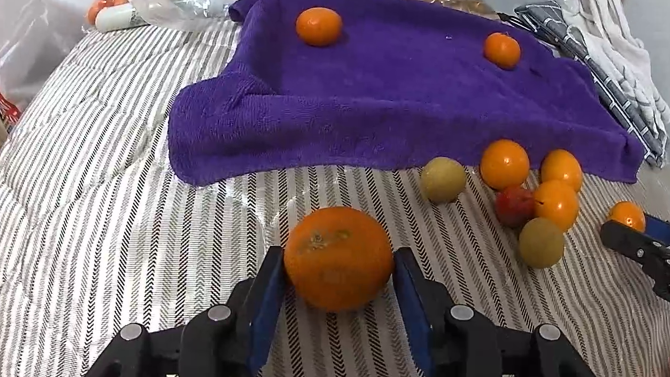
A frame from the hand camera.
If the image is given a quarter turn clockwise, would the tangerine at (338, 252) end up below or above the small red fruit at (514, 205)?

Above.

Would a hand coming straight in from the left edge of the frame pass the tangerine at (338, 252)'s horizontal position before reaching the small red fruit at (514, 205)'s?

Yes.

